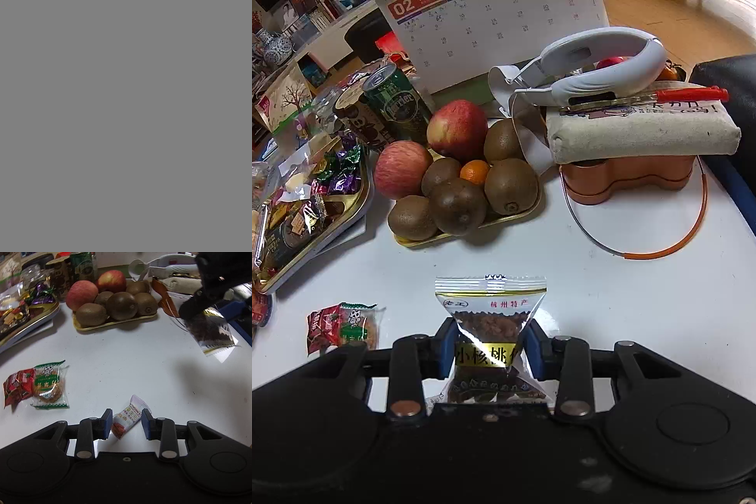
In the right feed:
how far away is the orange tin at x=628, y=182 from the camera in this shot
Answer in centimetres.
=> 27.9 centimetres
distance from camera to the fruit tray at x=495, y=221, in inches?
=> 12.1 inches
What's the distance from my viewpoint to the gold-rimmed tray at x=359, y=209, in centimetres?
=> 34.0 centimetres
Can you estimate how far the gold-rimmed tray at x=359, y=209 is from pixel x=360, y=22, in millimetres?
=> 1535 millimetres
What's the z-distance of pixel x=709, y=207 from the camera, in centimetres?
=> 25.4 centimetres
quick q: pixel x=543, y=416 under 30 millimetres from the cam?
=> no
